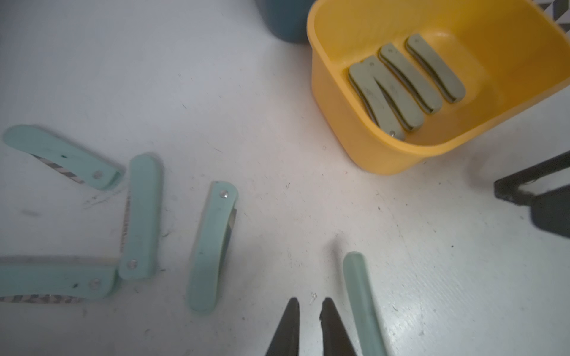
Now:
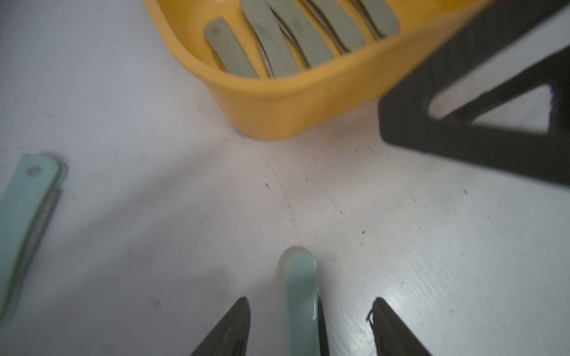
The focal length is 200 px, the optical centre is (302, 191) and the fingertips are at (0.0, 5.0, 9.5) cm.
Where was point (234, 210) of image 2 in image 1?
[358, 226]
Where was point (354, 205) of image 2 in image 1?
[443, 226]
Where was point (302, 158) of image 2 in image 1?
[402, 189]
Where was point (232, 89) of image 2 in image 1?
[390, 146]
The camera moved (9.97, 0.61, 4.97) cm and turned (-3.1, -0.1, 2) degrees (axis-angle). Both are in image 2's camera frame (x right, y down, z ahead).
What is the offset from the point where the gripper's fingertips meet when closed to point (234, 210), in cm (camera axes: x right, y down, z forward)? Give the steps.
Same point in image 1: (358, 226)
Lens distortion: small
With the camera's turn undone = (358, 226) rotated by (3.1, 0.1, -2) degrees = (359, 213)
Shift in x = 359 - 234 = 125 px
Pixels from centre = 359 - 302 = 57 px
Depth = (focal length × move right - pixels from centre × move ahead) / shift = (200 × 9.97 - 57 × 4.97) / 125 = (1994 - 283.29) / 125 = 1710.71 / 125 = 13.7 cm
Right of the camera = (x - centre x) × depth / focal length = (234 - 302) × 13.7 / 200 = -4.7 cm
Down from the camera = (y - centre y) × depth / focal length = (210 - 191) × 13.7 / 200 = 1.3 cm
Offset = (right, down, depth) - fingertips = (-4.7, 1.3, 13.7) - (0.0, 5.0, 9.5) = (-4.7, -3.7, 4.2) cm
Between the fingers? no
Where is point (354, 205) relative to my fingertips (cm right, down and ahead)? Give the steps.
Same point in image 1: (443, 226)
Lens distortion: small
With the camera's turn undone = (443, 226) rotated by (3.1, 0.1, -2) degrees = (443, 210)
Shift in x = 443 - 354 = 89 px
Pixels from centre = 443 - 302 = 141 px
Depth = (focal length × move right - pixels from centre × move ahead) / shift = (200 × 9.97 - 141 × 4.97) / 89 = (1994 - 700.77) / 89 = 1293.23 / 89 = 14.5 cm
Right of the camera = (x - centre x) × depth / focal length = (354 - 302) × 14.5 / 200 = 3.8 cm
Down from the camera = (y - centre y) × depth / focal length = (205 - 191) × 14.5 / 200 = 1.0 cm
Offset = (right, down, depth) - fingertips = (3.8, 1.0, 14.5) - (0.0, 5.0, 9.5) = (3.8, -4.0, 5.0) cm
Between the fingers? no
